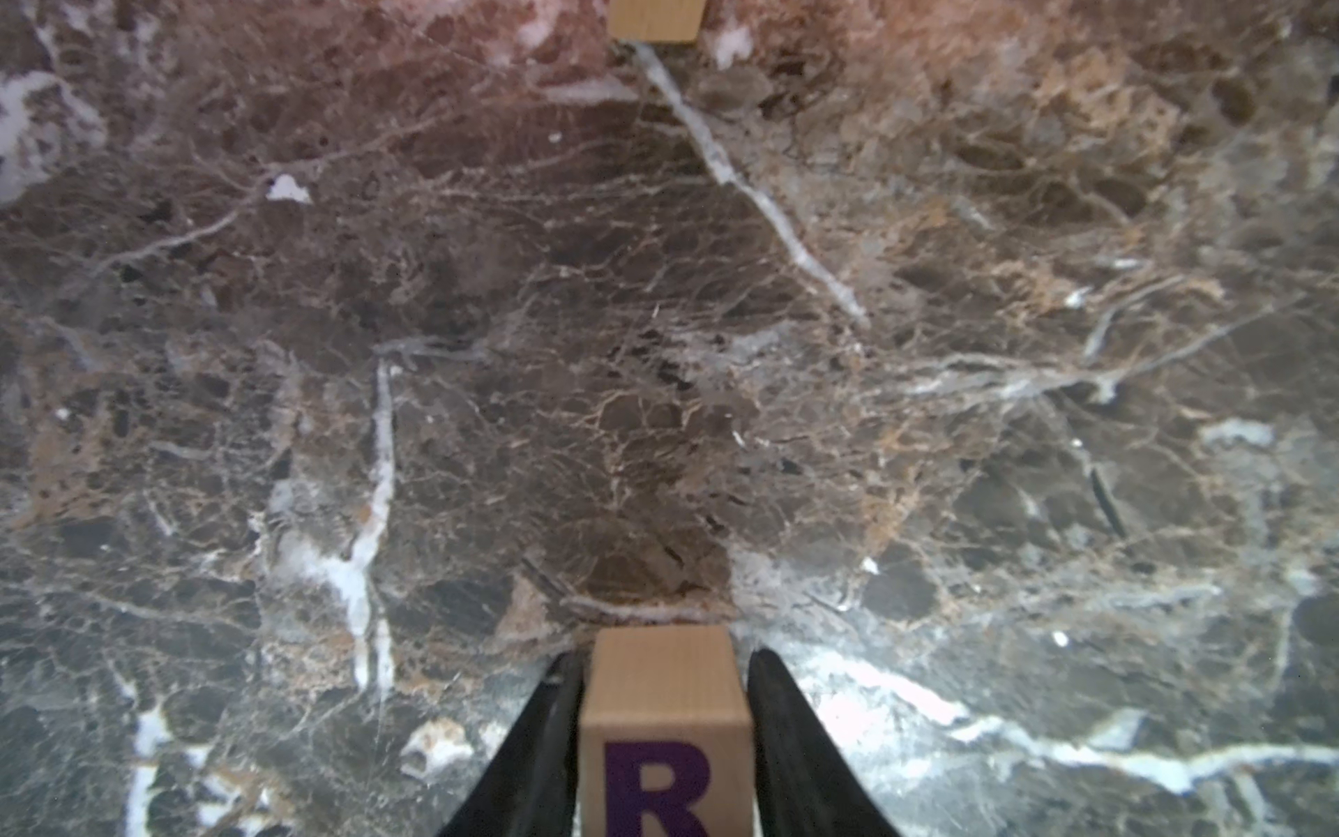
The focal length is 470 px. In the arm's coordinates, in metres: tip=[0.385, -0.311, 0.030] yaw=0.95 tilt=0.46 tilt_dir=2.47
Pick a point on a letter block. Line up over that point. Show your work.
Letter block: pixel (664, 695)
Where the gripper would land: (658, 671)
Offset right in the image: about 0.001 m
Offset up in the image: about 0.004 m
Image right, in the arm's axes = (cos(yaw), sin(yaw)) = (cos(0.95), sin(0.95)) = (0.582, 0.813)
Image up, in the arm's axes = (-sin(yaw), cos(yaw)) = (-0.813, 0.582)
Move = offset right * image right + offset up * image up = 0.001 * (0.582, 0.813) + 0.004 * (-0.813, 0.582) = (-0.003, 0.003) m
Goal = tip + move = (0.385, -0.311) + (-0.003, 0.003) = (0.382, -0.308) m
Distance to move = sqrt((-0.003)^2 + 0.003^2) = 0.004 m
Lined up before moving (within 0.02 m)? 0.004 < 0.02, so yes
